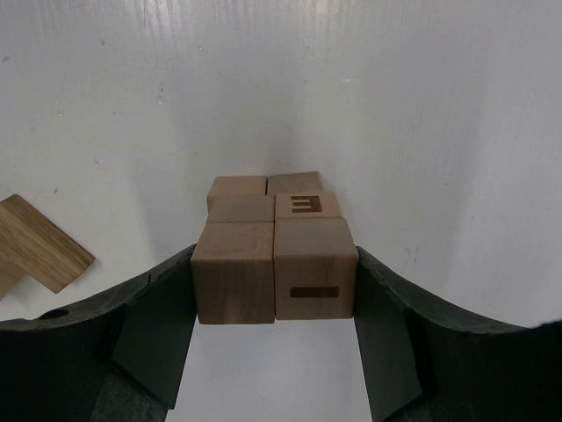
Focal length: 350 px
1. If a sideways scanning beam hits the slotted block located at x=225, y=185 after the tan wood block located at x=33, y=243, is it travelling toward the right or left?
Right.
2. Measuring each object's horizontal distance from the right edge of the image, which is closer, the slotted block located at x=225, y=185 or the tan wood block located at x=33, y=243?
The slotted block.
